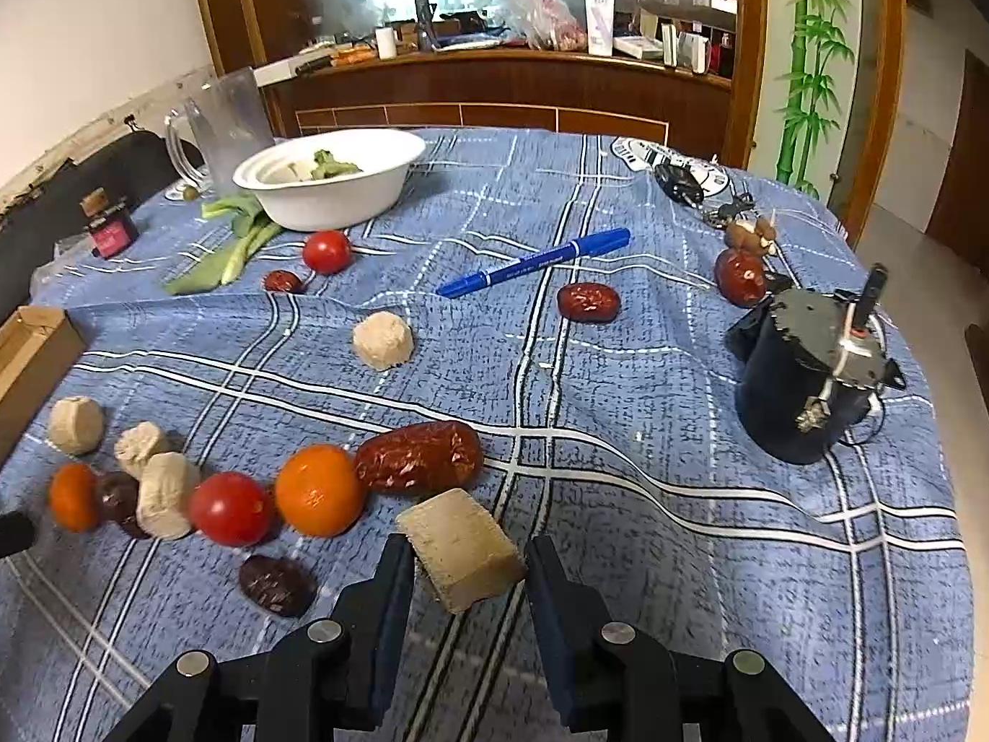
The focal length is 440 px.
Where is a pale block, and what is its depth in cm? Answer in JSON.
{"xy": [462, 548], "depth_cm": 10.6}
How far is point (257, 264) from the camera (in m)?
0.288
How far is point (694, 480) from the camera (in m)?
0.152
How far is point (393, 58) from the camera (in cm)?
67.5
